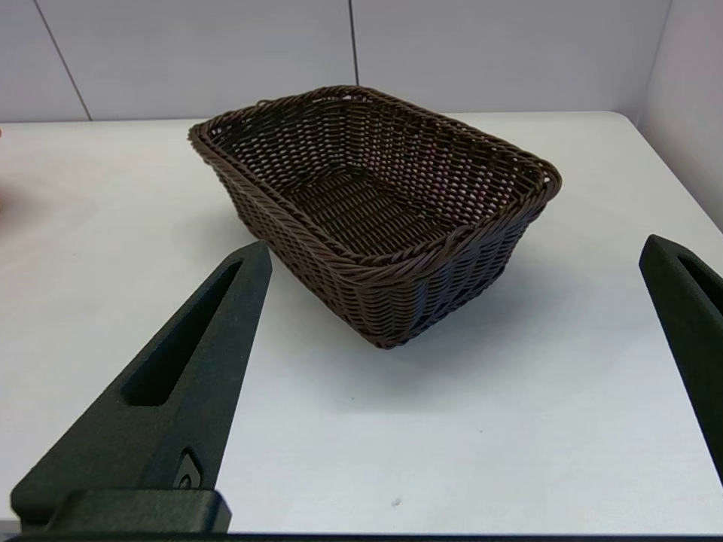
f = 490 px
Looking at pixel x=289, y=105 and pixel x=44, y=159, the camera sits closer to pixel x=289, y=105.
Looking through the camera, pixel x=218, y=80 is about 69.2 cm away.
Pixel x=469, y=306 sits 38.1 cm from the camera.
